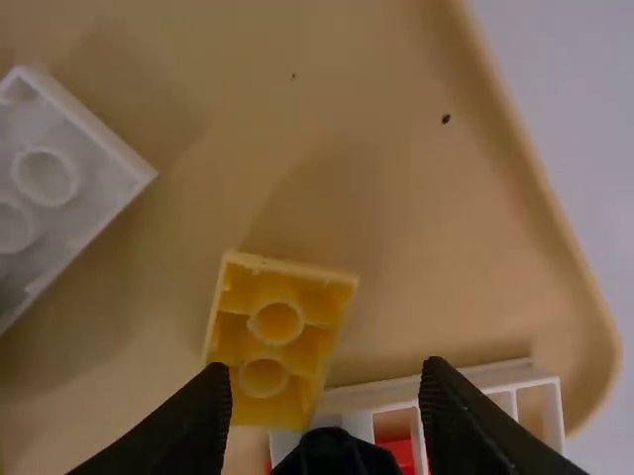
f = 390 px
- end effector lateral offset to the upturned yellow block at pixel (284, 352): 1.1 cm to the left.
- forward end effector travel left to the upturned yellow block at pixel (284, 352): 0.6 cm.
